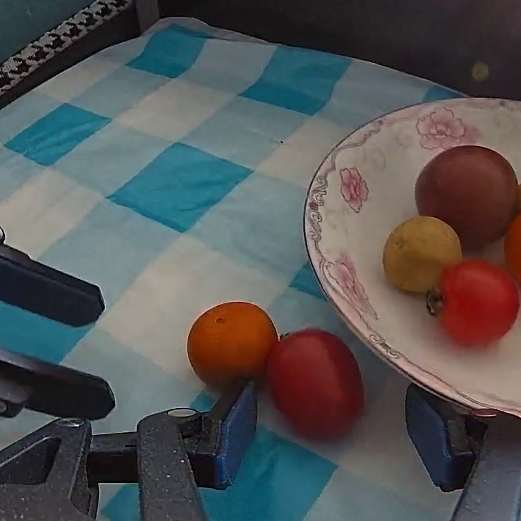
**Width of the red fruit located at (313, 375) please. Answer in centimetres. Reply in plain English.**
The breadth of the red fruit located at (313, 375) is about 2.8 cm.

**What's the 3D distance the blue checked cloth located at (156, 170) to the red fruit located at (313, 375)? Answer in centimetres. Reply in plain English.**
The straight-line distance between the blue checked cloth located at (156, 170) and the red fruit located at (313, 375) is 16.1 cm.

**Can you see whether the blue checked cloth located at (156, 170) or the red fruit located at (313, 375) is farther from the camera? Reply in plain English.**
From the camera's viewpoint, the farther of the blue checked cloth located at (156, 170) and the red fruit located at (313, 375) is the blue checked cloth.

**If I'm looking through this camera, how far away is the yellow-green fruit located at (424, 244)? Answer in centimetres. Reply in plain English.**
From the lens, the yellow-green fruit located at (424, 244) is about 17.6 cm away.

